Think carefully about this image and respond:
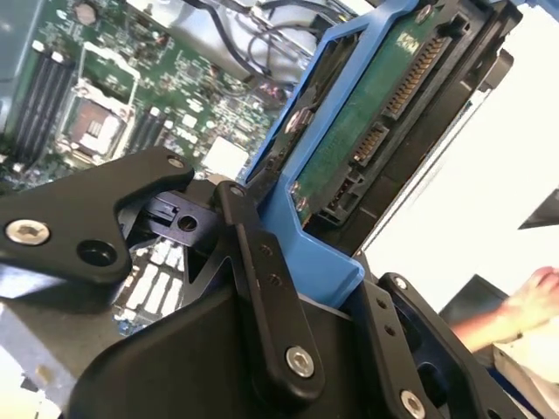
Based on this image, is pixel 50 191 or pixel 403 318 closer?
pixel 50 191

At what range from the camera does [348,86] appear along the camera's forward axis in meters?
0.122

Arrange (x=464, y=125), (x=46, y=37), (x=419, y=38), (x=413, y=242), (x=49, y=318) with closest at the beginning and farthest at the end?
(x=49, y=318) → (x=419, y=38) → (x=464, y=125) → (x=46, y=37) → (x=413, y=242)

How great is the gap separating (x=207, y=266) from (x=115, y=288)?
3.7 centimetres

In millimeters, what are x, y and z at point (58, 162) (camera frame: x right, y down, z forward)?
(-287, -59, 449)

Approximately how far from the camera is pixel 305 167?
130 millimetres

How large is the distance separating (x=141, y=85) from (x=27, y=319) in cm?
41.4

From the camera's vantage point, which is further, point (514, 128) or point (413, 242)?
point (413, 242)

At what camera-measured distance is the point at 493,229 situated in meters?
0.590

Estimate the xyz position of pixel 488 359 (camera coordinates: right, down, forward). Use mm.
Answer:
(660, 474, 1072)

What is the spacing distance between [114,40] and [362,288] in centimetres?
42.5

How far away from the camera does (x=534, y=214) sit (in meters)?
0.615

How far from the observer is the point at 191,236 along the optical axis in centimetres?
11.1

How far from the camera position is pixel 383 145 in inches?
4.26

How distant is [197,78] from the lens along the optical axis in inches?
16.60

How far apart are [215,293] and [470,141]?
1.708 feet

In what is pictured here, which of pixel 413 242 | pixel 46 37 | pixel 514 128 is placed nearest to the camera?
pixel 46 37

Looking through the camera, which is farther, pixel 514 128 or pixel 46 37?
pixel 514 128

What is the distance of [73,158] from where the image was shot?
44.7 cm

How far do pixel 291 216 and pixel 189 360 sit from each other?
2.39 inches

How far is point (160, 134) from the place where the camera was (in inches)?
17.38

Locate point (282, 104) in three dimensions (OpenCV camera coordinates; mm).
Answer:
(6, -132, 442)

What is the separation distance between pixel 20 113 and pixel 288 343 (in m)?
0.500
